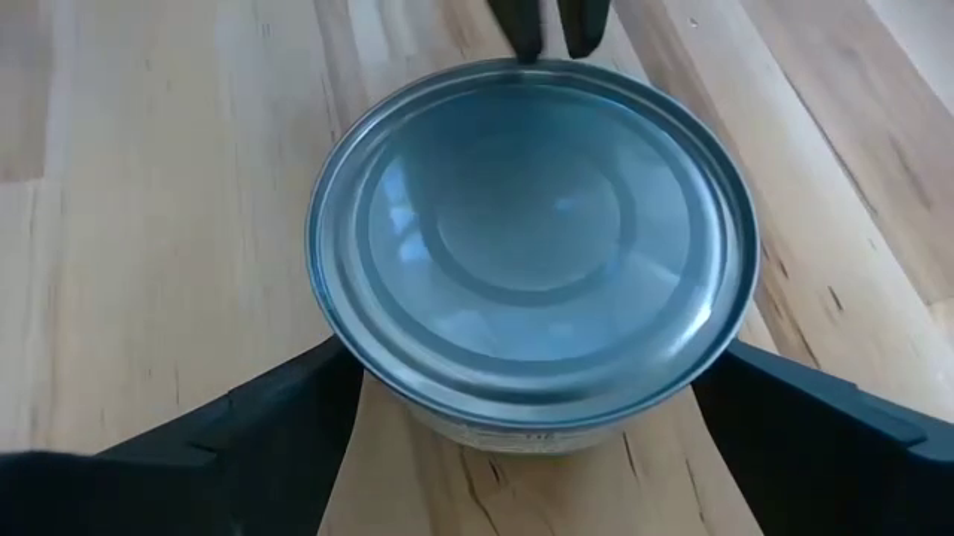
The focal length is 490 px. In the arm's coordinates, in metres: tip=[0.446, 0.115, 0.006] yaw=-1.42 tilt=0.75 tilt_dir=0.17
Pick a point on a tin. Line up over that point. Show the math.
Tin: pixel (531, 233)
Going straight down, the gripper lands at: (529, 351)
Error right in the image ~ -0.001 m
Error up in the image ~ 0.017 m
Image right, in the arm's axes = (cos(yaw), sin(yaw)) = (cos(-1.42), sin(-1.42)) = (0.150, -0.989)
Image up, in the arm's axes = (-sin(yaw), cos(yaw)) = (0.989, 0.150)
Move = error right * image right + error up * image up = -0.001 * (0.150, -0.989) + 0.017 * (0.989, 0.150) = (0.017, 0.004) m
New position = tip + move = (0.446, 0.115) + (0.017, 0.004) = (0.463, 0.119) m
Distance to move = sqrt(0.017**2 + 0.004**2) = 0.017 m
Lined up to begin with (within 0.02 m)? 0.017 < 0.02, so yes
